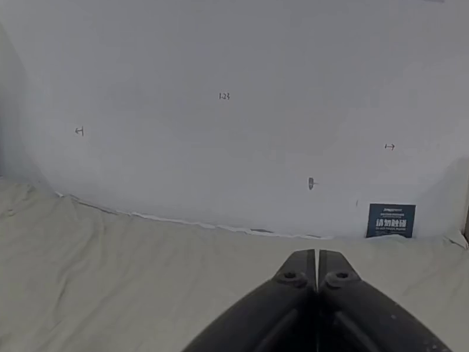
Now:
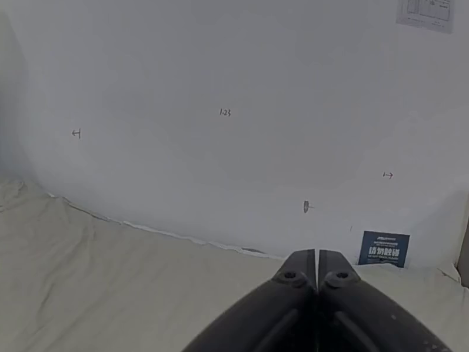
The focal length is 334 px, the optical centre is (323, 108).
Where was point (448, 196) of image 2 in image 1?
[451, 164]
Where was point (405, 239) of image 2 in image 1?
[411, 209]
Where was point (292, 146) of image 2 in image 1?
[292, 124]
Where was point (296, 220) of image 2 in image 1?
[301, 198]
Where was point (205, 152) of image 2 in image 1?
[208, 137]
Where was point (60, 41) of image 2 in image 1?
[56, 42]
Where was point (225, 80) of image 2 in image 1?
[222, 64]
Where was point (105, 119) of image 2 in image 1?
[106, 113]
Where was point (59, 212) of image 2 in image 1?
[69, 209]
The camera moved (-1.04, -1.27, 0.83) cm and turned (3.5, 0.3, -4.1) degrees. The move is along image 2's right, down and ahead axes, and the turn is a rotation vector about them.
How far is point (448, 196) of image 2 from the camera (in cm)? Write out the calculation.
Same point in image 1: (451, 164)
Lens distortion: too large to triangulate
Estimated depth: about 117.4 cm
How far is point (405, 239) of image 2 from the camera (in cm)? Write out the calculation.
Same point in image 1: (411, 209)
Lens distortion: too large to triangulate
Estimated depth: about 115.9 cm
